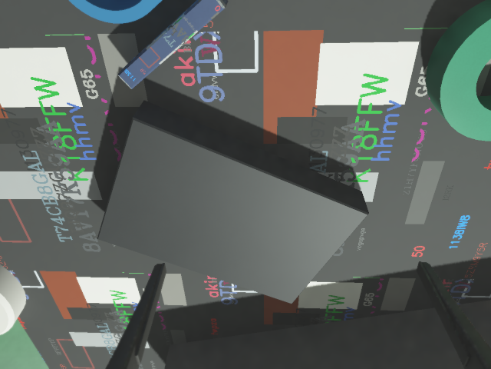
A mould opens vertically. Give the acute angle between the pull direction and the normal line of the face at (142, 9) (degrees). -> around 0°
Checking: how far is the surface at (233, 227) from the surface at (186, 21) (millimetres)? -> around 112 mm
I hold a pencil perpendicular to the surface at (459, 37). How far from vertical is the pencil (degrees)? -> around 90°
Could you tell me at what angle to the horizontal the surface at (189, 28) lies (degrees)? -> around 0°
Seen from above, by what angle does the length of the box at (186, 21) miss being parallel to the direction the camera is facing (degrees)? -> around 48°
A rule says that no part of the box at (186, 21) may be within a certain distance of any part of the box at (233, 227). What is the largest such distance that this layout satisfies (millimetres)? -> around 12 mm
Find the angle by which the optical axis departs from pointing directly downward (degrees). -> around 36°
